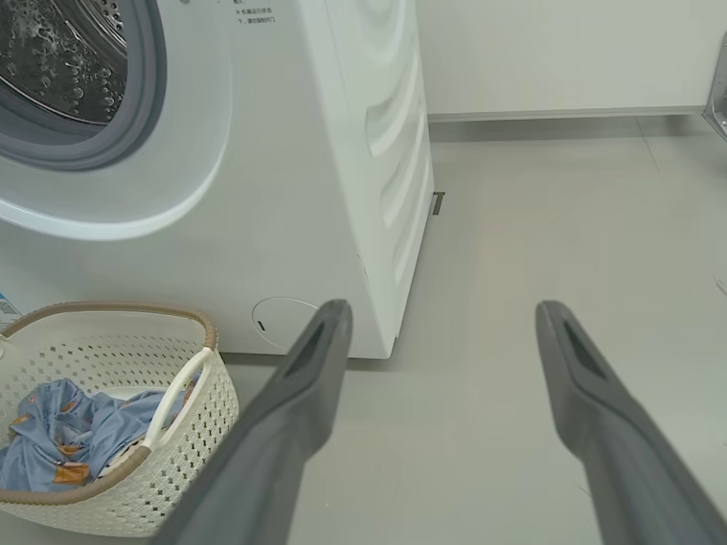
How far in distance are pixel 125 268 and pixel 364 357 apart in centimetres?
30.4

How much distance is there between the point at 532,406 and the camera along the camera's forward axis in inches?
21.16

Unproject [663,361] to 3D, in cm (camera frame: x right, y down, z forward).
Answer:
(37.9, 11.2, 54.5)

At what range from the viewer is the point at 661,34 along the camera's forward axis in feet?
2.82

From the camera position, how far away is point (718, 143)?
94.0cm

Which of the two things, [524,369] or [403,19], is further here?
[403,19]

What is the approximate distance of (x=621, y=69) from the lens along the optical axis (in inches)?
36.00

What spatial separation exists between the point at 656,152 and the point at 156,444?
104.9cm

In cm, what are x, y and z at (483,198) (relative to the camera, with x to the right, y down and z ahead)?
(23.7, -14.8, 92.8)

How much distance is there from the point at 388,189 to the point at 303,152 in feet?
0.62

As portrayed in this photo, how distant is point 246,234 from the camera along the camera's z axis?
517mm

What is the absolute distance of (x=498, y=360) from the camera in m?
0.60

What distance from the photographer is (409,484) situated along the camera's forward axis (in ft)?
1.63

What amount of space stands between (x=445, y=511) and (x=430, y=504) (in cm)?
1.8

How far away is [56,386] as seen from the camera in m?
0.60

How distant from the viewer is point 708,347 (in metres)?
0.55

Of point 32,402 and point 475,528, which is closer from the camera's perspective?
point 475,528

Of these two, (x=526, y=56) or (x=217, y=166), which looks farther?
(x=526, y=56)

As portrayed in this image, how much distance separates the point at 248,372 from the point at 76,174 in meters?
0.31

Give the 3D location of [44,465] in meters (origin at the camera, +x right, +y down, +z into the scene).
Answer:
(-0.349, 0.213, 0.534)

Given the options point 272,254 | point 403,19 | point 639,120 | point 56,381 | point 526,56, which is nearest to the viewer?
point 272,254

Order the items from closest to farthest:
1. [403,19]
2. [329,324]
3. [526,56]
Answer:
[329,324] → [403,19] → [526,56]

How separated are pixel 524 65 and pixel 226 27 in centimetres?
74.5
